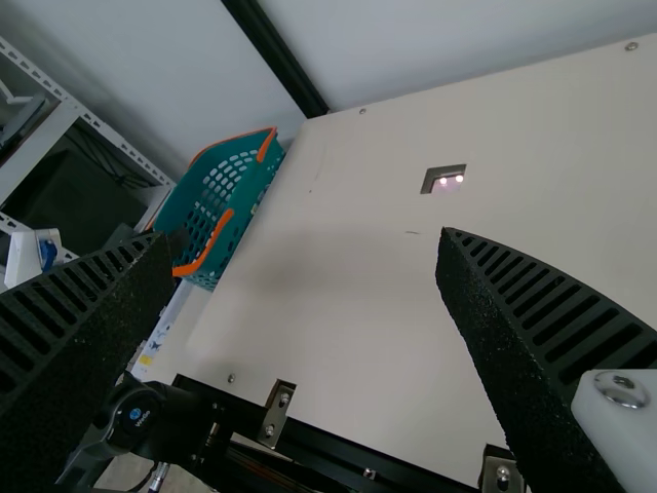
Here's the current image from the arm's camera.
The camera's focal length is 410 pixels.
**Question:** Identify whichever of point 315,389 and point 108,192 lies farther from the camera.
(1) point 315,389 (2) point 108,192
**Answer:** (2)

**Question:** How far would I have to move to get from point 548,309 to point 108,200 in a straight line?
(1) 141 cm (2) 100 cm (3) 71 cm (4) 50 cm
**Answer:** (1)

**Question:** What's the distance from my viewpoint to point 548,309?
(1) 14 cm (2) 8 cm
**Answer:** (2)

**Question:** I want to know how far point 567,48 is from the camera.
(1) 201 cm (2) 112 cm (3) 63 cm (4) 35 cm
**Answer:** (3)

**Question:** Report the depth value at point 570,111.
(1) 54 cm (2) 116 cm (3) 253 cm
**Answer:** (1)

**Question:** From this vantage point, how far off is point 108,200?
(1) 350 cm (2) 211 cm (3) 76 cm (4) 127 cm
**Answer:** (4)

